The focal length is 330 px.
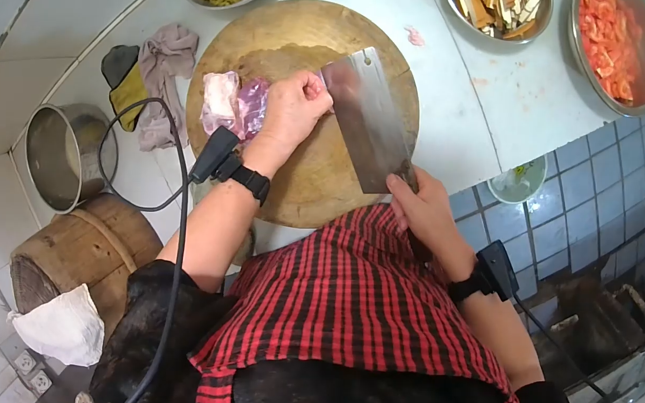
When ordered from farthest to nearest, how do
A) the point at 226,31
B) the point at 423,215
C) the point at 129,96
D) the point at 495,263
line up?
the point at 129,96 → the point at 226,31 → the point at 423,215 → the point at 495,263

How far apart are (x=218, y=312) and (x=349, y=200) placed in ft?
0.969

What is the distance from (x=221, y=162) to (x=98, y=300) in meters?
0.376

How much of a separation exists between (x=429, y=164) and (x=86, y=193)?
26.27 inches

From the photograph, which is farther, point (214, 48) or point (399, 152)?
point (214, 48)

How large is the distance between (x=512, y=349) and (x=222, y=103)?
0.527 meters

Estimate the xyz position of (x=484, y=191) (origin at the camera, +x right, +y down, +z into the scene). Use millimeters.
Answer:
(698, -37, 1280)

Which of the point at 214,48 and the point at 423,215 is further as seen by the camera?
the point at 214,48

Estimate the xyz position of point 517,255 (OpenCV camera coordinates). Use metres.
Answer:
(0.987, 0.283, 1.417)

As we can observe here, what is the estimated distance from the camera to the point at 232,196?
0.355 meters

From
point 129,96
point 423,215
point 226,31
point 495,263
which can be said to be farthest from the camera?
point 129,96

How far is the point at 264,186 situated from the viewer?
38.1 centimetres

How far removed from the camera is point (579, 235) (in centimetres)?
129.9

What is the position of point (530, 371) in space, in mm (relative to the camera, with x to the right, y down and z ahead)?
(259, 215, 303)

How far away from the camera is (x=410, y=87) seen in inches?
17.32

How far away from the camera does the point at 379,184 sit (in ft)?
1.473

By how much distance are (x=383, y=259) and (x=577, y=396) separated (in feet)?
4.519

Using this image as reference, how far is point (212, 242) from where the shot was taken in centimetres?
33.6

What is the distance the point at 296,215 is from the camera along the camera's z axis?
0.531m

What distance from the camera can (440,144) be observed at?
0.525 metres

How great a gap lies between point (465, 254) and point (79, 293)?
1.941 feet

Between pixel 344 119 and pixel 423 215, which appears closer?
pixel 423 215

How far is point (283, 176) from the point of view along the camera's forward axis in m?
0.518
